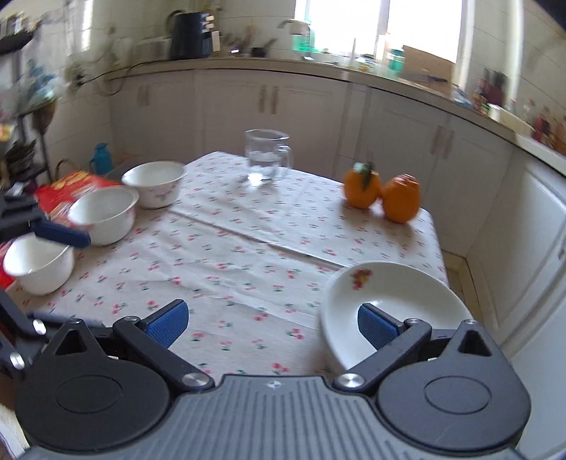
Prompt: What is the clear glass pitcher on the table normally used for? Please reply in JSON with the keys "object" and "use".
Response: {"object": "clear glass pitcher", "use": "holding and pouring drinks such as water"}

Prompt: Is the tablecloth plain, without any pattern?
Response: No, the tablecloth has a pattern of small pinkish-red flowers on it.

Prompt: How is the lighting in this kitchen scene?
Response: The scene is brightly lit, with strong daylight coming through the window at the back.

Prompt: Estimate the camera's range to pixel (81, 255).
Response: 29.6 cm

